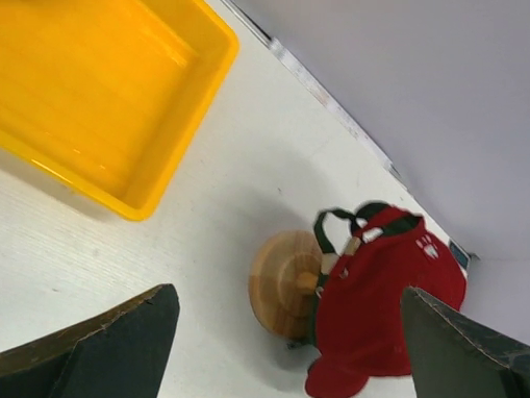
- If y grows downward from the top of the photo, does the red hat have a bigger y than the brim?
- no
- If the red hat were slid sideways to the nearer side edge of the photo, which edge would it reach, right or left?
- right
- Does hugging the left side of the frame give more or less clearance from the red hat than hugging the right side?
- more
